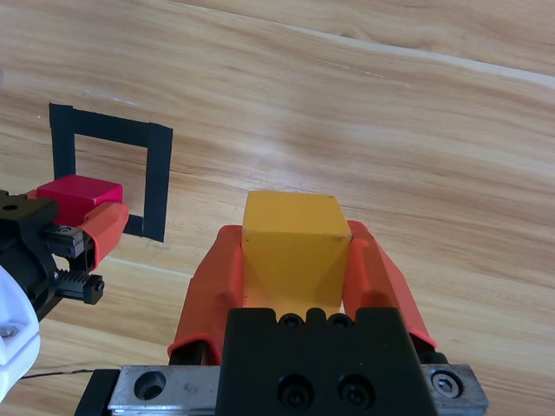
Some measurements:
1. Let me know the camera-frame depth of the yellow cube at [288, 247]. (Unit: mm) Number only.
126
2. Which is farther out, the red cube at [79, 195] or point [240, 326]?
red cube at [79, 195]
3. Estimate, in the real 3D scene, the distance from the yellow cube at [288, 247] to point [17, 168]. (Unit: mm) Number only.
287
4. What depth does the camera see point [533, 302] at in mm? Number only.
293
